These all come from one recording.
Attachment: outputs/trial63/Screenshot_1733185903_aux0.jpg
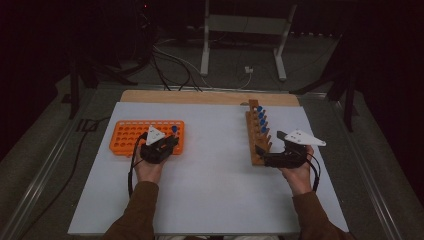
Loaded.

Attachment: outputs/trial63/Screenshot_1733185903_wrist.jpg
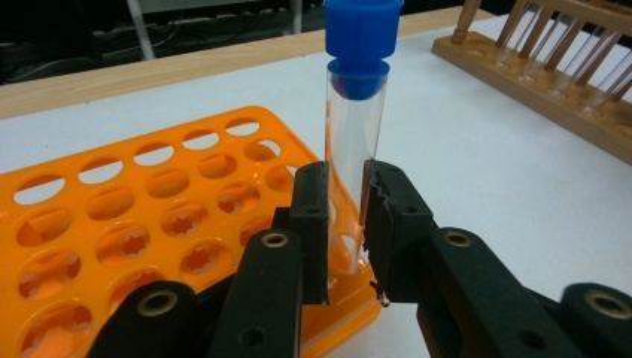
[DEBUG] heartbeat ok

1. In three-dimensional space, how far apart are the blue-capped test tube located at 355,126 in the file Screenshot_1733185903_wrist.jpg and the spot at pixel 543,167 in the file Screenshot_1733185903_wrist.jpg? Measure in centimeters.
23.3 centimeters
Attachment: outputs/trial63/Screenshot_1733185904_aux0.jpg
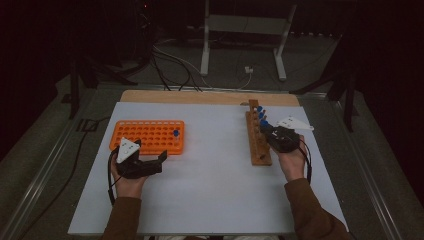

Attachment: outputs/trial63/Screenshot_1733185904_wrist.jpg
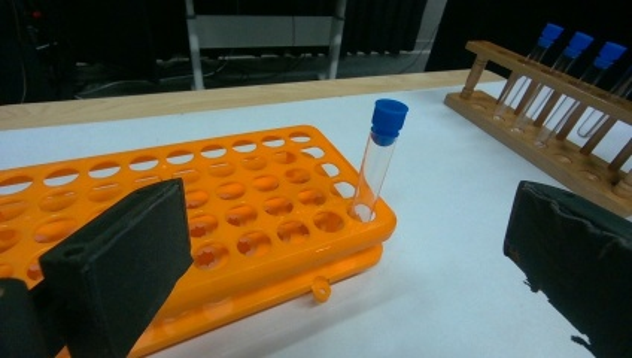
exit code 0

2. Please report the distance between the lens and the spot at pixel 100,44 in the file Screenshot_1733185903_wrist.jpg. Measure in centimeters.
166.1 centimeters
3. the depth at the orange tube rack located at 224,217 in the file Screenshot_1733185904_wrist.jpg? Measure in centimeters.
18.2 centimeters
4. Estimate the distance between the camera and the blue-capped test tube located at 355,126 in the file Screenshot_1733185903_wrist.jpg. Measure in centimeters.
6.8 centimeters
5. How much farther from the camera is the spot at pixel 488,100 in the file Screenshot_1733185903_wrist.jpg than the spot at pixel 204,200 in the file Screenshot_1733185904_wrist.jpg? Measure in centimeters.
10.6 centimeters
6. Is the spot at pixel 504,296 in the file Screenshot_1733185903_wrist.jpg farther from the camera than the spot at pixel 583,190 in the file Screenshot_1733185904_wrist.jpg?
no
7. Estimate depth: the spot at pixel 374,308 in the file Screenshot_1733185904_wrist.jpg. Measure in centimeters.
20.2 centimeters
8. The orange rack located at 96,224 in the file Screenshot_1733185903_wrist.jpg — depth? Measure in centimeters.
12.1 centimeters
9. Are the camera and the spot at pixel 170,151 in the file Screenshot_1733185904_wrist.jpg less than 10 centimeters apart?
no
